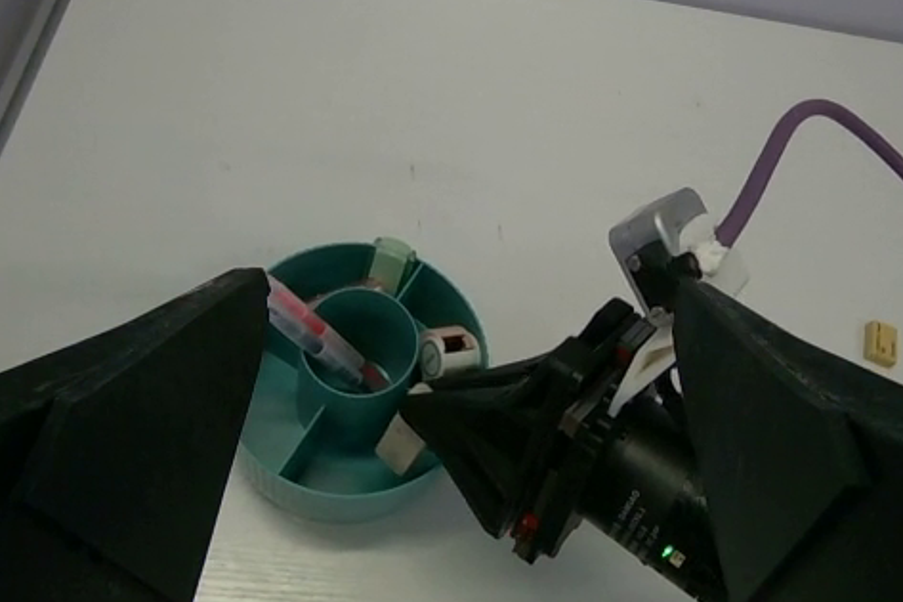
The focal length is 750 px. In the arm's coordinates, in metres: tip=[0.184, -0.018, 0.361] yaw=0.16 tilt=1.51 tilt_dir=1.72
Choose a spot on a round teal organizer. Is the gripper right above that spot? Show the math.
Round teal organizer: pixel (312, 430)
Going straight down, the gripper lands at: (341, 589)
Gap right in the picture ≈ -0.028 m
Gap up in the picture ≈ 0.062 m
Picture right, in the arm's axes = (cos(yaw), sin(yaw)) = (cos(0.16), sin(0.16)) = (0.987, 0.159)
Picture up, in the arm's axes = (-sin(yaw), cos(yaw)) = (-0.159, 0.987)
Move = gap right * picture right + gap up * picture up = -0.028 * (0.987, 0.159) + 0.062 * (-0.159, 0.987) = (-0.037, 0.057) m
Goal = tip + move = (0.184, -0.018) + (-0.037, 0.057) = (0.147, 0.039) m
Distance to move = sqrt((-0.037)^2 + 0.057^2) = 0.068 m
Lined up (within 0.02 m)? 0.068 >= 0.02, so no
